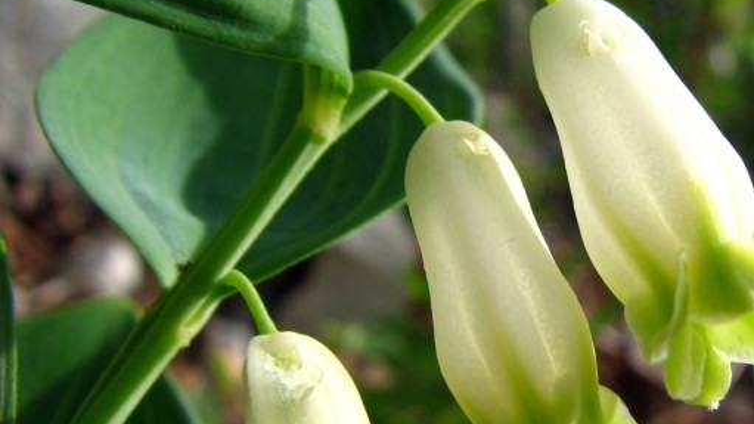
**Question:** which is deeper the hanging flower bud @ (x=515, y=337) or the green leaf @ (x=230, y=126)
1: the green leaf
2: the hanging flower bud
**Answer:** 1: the green leaf

